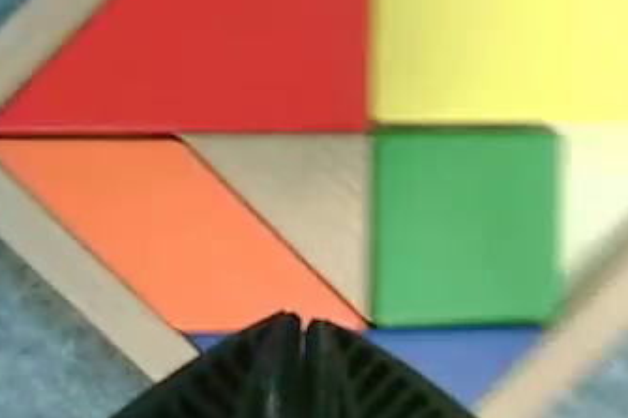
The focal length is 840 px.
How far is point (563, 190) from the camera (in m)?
0.163
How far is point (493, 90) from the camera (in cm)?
15.3
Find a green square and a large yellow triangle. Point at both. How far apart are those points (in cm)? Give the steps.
Green square: at (467, 199), depth ≈ 15.5 cm
Large yellow triangle: at (505, 25), depth ≈ 15.2 cm
Offset in the image plane ≈ 3.2 cm
Depth offset = 15.5 − 15.2 = 0.3 cm
Straight-line distance = √(offset in the image plane² + depth offset²) = √(3.2² + 0.3²) = 3.2 cm
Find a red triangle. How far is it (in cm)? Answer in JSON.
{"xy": [233, 34], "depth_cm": 14.9}
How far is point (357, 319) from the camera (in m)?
0.156
